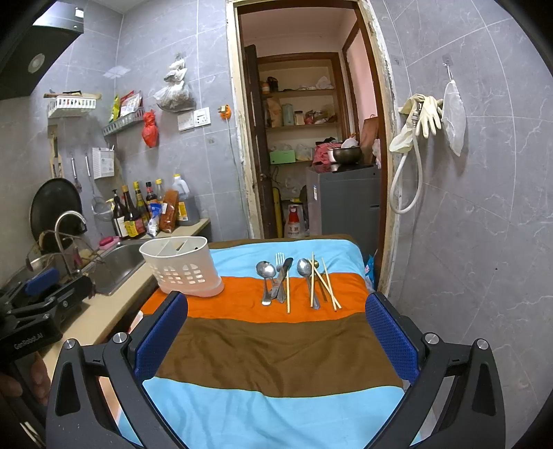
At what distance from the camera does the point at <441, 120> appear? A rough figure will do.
20 in

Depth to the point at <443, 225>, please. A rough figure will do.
27 in

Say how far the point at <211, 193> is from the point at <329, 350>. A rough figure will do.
36 in

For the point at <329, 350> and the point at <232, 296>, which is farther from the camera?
the point at <232, 296>

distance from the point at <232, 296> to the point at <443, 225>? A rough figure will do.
34 in

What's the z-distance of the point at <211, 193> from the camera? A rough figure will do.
40 in

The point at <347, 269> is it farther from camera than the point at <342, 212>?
no

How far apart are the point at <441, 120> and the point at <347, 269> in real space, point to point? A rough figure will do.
26 in

